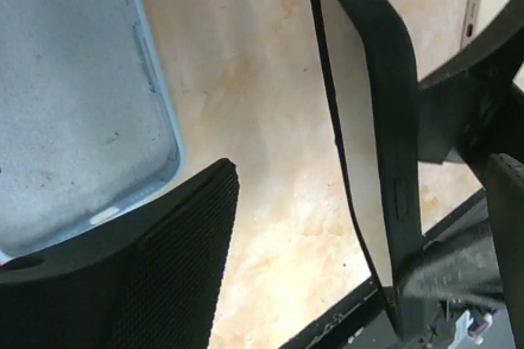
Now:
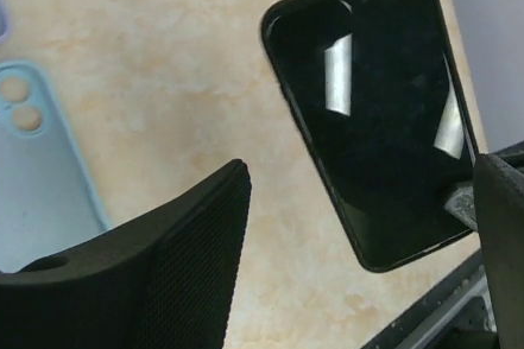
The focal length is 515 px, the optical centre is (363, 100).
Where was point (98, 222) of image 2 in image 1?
[147, 80]
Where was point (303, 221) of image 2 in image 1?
hidden
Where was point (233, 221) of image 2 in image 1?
on the gripper
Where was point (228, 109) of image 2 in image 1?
out of view
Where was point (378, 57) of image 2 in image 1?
moved
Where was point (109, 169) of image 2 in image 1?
out of view
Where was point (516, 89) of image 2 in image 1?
out of view
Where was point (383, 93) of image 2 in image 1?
moved
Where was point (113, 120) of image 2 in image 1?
out of view
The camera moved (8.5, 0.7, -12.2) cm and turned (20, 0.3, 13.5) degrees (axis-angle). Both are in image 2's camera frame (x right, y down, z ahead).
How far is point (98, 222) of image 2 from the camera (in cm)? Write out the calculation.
In image 1: (147, 80)
Lens distortion: small
Corrected for the turn = (147, 80) rotated by (-20, -0.3, -13.5) degrees = (153, 320)
Shift in y = 320 - 222 = 98 px
Pixels from centre = 320 - 100 = 220 px
Depth = (focal length * move down - pixels from centre * move ahead) / shift = (515 * 0.7 - 220 * (-12.2)) / 98 = (360.5 - (-2684)) / 98 = 3044.5 / 98 = 31.1 cm
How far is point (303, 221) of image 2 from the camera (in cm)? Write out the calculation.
In image 1: hidden, so can't triangulate
Depth by eye ~ 45.9 cm
